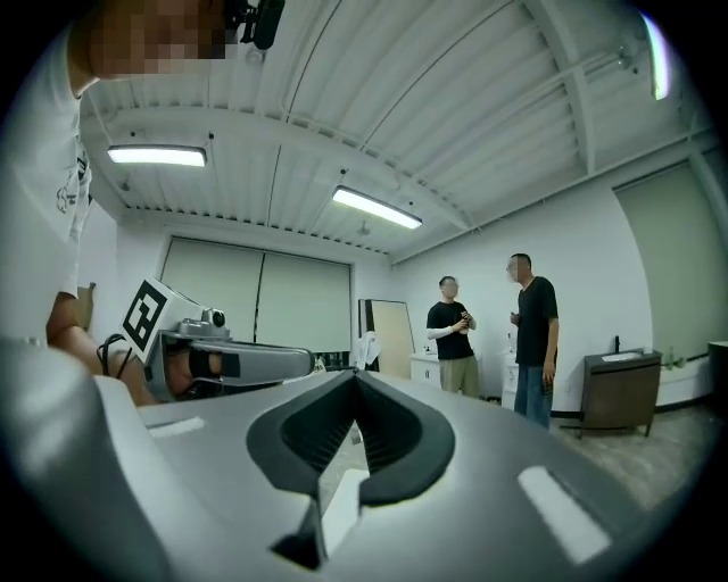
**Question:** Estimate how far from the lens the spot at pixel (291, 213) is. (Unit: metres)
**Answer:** approximately 2.512m

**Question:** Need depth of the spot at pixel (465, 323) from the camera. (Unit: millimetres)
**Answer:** approximately 1596mm

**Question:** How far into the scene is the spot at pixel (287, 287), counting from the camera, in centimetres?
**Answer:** approximately 311.6cm

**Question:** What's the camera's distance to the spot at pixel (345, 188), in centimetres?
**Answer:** approximately 158.3cm

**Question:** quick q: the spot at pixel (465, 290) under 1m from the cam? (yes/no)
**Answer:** no

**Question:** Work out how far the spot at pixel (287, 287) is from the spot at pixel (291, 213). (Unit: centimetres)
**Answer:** approximately 136.0cm

